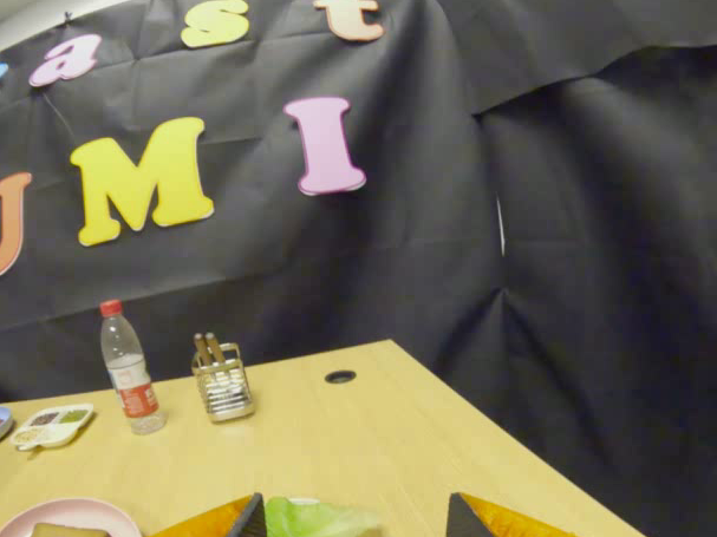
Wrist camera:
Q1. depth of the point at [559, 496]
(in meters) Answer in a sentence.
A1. The camera sees the point at [559, 496] at a depth of 0.237 m.

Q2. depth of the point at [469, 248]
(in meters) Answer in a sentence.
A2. The camera sees the point at [469, 248] at a depth of 0.984 m.

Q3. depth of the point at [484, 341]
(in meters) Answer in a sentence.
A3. The camera sees the point at [484, 341] at a depth of 1.002 m.

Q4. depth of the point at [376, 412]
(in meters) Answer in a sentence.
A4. The camera sees the point at [376, 412] at a depth of 0.485 m.

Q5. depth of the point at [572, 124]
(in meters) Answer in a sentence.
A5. The camera sees the point at [572, 124] at a depth of 0.653 m.

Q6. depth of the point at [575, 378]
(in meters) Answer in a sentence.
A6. The camera sees the point at [575, 378] at a depth of 0.732 m.

